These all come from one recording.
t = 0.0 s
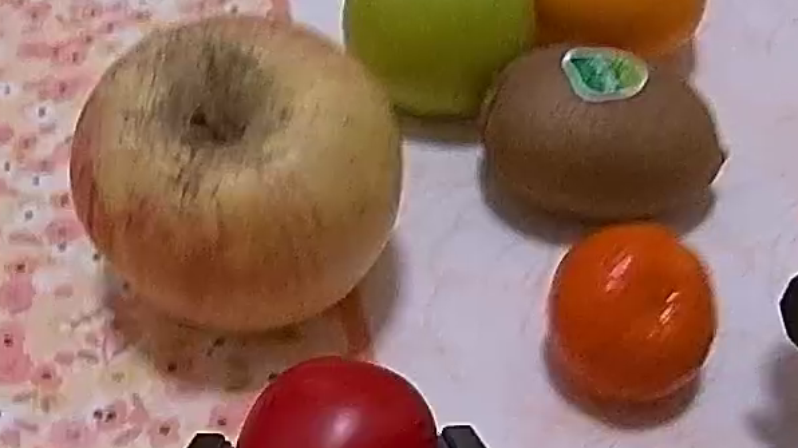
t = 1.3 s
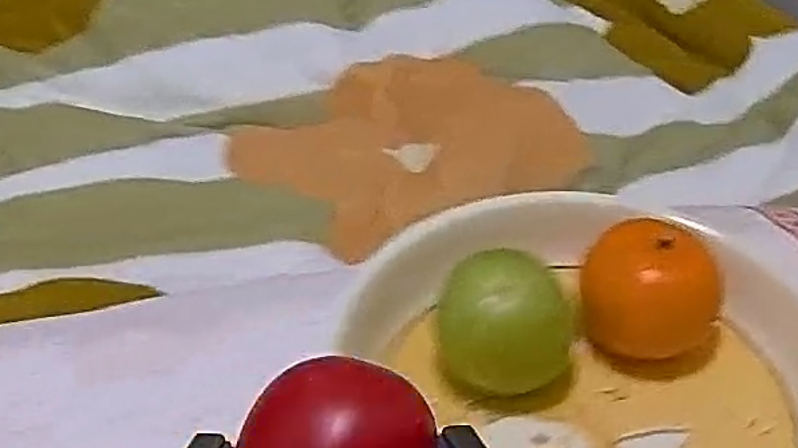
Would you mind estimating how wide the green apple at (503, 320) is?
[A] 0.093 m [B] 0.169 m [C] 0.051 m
C
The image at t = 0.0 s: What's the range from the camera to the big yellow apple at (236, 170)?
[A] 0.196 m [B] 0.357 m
A
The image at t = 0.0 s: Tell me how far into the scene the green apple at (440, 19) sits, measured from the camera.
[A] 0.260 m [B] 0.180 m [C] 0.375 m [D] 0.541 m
A
